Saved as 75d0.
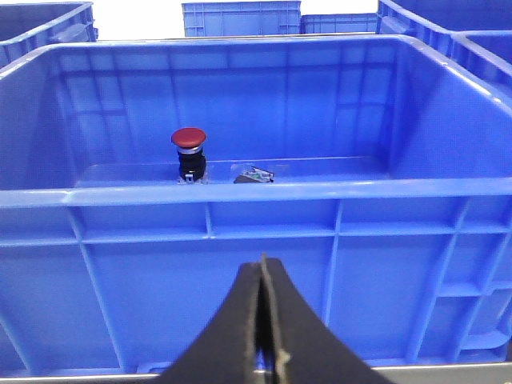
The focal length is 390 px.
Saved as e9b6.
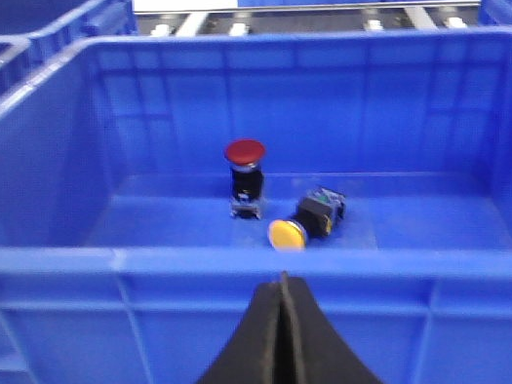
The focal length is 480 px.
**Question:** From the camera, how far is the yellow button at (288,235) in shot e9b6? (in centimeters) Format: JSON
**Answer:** {"answer_cm": 43.1}

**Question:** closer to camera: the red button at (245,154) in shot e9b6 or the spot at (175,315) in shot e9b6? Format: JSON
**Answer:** {"answer": "spot at (175,315) in shot e9b6"}

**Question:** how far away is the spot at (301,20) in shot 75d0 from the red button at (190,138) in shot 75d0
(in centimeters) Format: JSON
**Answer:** {"answer_cm": 129.0}

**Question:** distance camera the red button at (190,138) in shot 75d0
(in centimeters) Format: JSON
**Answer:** {"answer_cm": 44.2}

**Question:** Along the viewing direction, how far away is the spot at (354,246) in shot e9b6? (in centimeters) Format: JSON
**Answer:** {"answer_cm": 44.2}

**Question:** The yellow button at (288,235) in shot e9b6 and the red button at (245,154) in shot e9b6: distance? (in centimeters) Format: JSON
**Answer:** {"answer_cm": 8.6}

